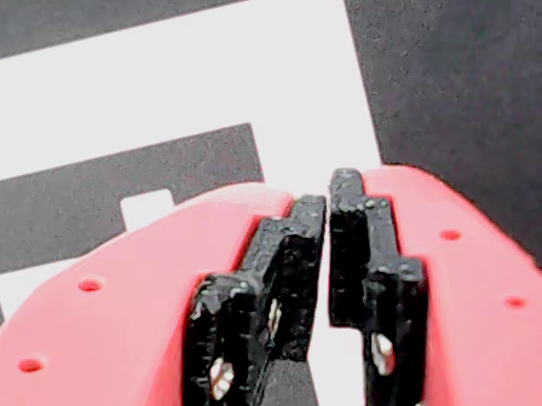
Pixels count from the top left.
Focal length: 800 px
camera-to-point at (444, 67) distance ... 0.083m.
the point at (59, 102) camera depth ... 0.089m.
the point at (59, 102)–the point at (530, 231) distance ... 0.053m.
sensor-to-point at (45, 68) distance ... 0.089m.
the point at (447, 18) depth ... 0.082m.
